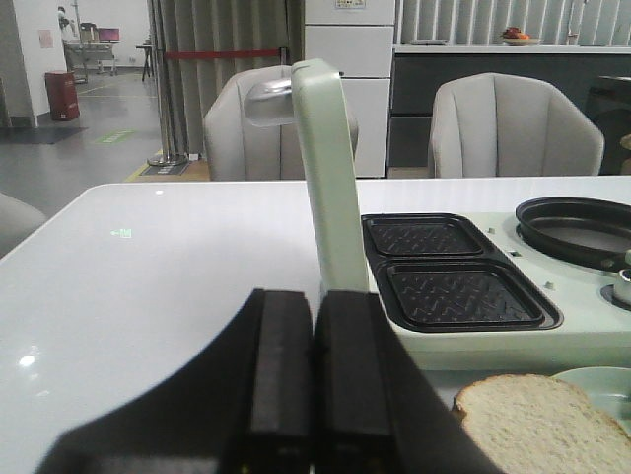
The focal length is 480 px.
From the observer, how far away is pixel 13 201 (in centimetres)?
71.6

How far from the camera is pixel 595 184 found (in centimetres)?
92.4

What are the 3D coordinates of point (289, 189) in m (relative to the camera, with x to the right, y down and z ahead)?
(-0.050, -0.048, 0.888)

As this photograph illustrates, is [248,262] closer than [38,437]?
No

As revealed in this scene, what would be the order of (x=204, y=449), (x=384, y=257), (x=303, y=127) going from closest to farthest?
(x=204, y=449) → (x=303, y=127) → (x=384, y=257)

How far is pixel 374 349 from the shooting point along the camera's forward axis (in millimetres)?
91

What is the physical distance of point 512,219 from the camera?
57.4 centimetres

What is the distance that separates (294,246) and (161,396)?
57.6cm

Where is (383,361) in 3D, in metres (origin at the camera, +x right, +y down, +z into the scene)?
(0.012, 0.026, 0.088)

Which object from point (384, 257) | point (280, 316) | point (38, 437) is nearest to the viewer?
point (280, 316)

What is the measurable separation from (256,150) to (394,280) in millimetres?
1220

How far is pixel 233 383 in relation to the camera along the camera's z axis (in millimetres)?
78

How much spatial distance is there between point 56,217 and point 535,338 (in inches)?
26.67

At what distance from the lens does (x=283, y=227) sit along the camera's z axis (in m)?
0.710

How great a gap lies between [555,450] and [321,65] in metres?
0.298

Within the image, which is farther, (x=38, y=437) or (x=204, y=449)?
(x=38, y=437)

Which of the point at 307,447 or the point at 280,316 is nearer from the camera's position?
the point at 307,447

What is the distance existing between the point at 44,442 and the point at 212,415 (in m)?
0.343

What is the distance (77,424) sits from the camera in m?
0.353

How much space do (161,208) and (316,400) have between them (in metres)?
0.746

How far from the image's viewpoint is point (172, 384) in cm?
7.8

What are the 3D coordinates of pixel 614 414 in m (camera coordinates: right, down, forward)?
(0.221, 0.147, 0.360)

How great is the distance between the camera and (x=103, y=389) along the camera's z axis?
15.26 inches
